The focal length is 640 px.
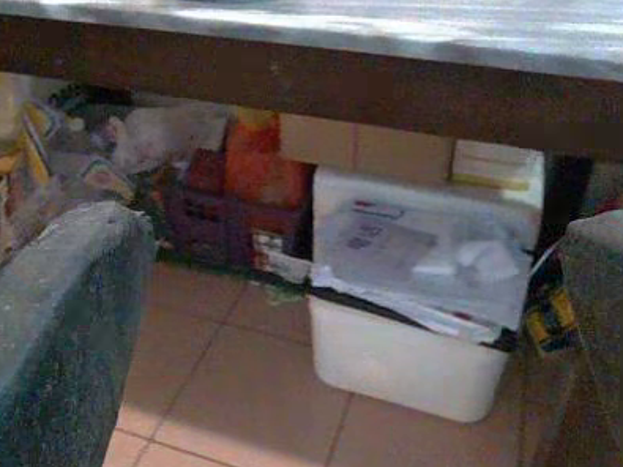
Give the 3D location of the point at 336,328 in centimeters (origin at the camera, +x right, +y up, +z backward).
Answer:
(3.9, -14.7, -101.3)

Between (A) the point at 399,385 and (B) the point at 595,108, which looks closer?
(B) the point at 595,108

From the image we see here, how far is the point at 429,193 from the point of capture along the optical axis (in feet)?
3.51

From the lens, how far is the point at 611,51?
0.46 m

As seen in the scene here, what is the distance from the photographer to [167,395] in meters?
1.10

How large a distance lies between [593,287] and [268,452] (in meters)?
0.99

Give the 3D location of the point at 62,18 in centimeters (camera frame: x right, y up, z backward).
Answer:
(-23.1, 20.0, -57.2)

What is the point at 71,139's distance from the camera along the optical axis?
1.23 m

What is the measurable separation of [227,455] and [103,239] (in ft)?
3.28

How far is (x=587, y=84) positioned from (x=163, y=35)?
14.42 inches

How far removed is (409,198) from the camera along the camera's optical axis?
1.08 m

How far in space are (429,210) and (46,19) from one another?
2.220 ft

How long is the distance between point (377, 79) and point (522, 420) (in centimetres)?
74.1

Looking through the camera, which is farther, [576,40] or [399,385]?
[399,385]

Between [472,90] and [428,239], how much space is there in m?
0.52

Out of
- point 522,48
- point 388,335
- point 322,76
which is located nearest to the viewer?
point 522,48

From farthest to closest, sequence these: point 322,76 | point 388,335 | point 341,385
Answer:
point 341,385 > point 388,335 > point 322,76

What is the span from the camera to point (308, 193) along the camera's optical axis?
122.7cm

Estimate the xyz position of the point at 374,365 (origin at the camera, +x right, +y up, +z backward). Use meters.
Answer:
(0.100, -0.208, -1.035)

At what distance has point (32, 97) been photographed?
125.2 cm

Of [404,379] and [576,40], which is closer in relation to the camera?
[576,40]

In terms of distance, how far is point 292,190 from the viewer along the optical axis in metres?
1.22

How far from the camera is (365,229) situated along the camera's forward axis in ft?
3.41
